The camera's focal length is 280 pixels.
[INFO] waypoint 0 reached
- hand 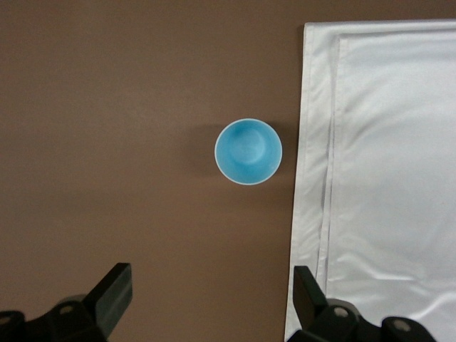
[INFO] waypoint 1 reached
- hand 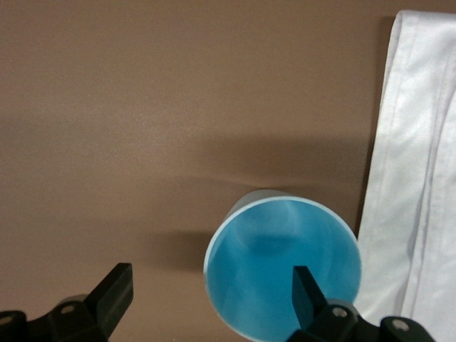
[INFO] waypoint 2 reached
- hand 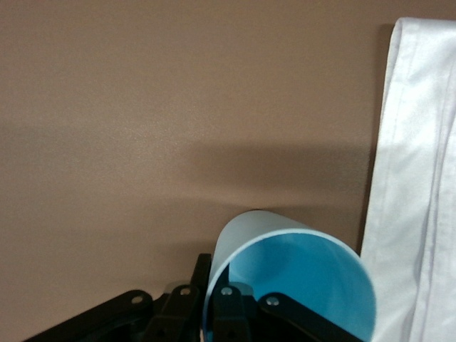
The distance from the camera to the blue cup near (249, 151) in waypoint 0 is sixteen inches.
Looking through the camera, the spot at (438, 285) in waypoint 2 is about eight inches away.
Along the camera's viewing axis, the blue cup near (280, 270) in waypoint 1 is eight inches out.
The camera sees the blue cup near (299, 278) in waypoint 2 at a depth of seven inches.
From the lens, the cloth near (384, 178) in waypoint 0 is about fifteen inches away.
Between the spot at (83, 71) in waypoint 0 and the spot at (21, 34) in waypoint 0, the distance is four inches.
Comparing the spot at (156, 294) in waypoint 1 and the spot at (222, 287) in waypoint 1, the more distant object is the spot at (156, 294) in waypoint 1.
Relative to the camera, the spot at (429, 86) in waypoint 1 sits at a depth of eight inches.
